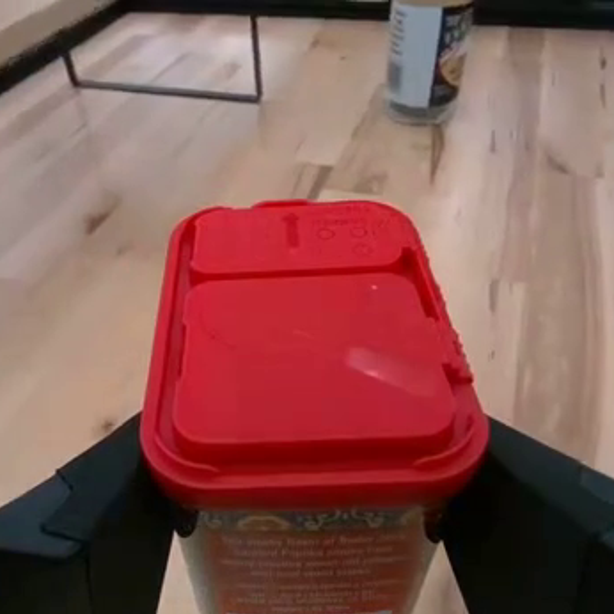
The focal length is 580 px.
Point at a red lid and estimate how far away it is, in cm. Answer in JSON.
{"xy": [311, 346], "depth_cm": 8.1}
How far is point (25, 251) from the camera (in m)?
0.375
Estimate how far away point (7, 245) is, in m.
0.379
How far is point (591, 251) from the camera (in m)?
0.332
